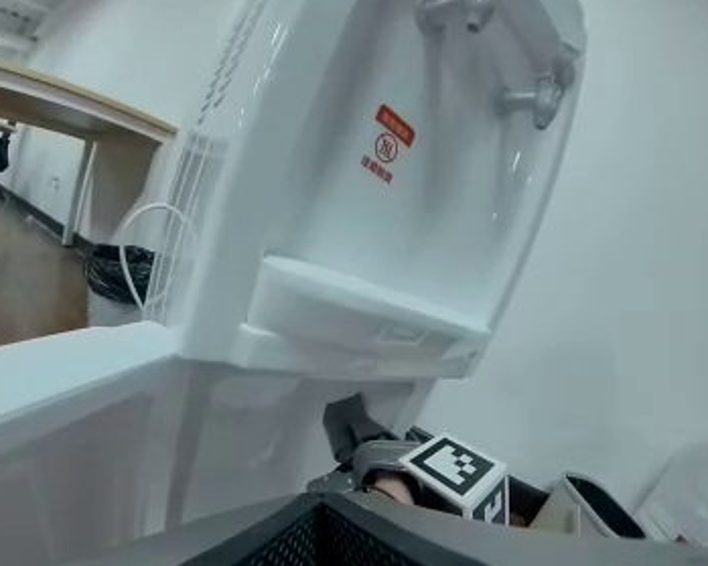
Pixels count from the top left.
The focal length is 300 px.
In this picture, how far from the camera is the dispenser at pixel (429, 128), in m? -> approx. 0.211 meters
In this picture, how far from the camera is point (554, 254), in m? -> approx. 0.712 meters
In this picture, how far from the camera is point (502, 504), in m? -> approx. 0.187 meters
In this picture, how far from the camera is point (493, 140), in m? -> approx. 0.255 meters
